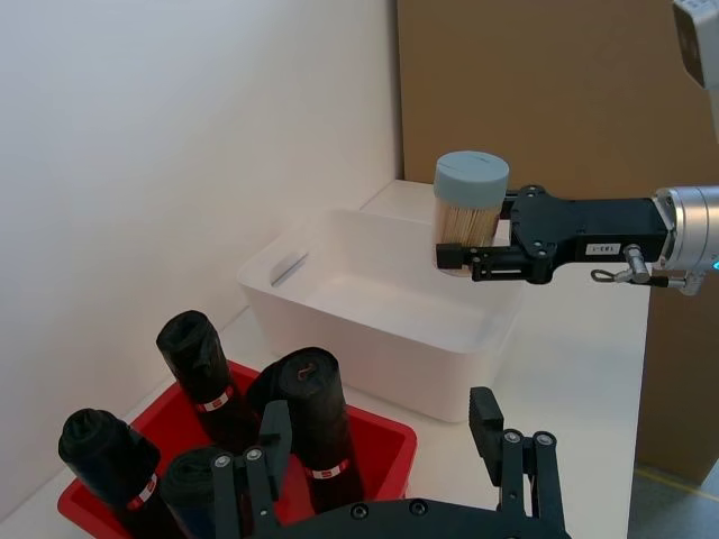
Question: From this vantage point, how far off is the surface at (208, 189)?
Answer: Relative to the camera, the surface at (208, 189) sits at a depth of 54.3 cm.

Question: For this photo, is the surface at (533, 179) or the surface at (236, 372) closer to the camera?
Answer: From the camera's viewpoint, the closer of the surface at (533, 179) and the surface at (236, 372) is the surface at (236, 372).

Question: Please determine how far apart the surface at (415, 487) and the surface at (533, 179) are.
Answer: The actual distance between the surface at (415, 487) and the surface at (533, 179) is close to 63.4 cm.

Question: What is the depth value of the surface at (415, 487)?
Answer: The distance from the camera to the surface at (415, 487) is 40.0 cm.

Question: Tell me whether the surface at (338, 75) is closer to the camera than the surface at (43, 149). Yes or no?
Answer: no

